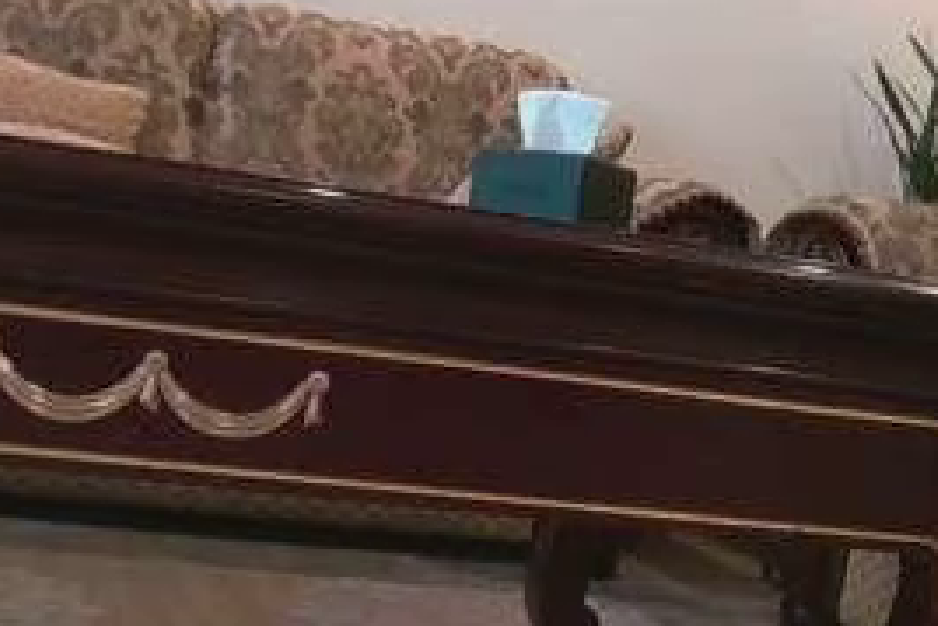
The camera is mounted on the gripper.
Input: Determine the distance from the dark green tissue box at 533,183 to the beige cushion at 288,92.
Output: 58.6 in.
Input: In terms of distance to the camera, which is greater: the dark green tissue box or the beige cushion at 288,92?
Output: The beige cushion.
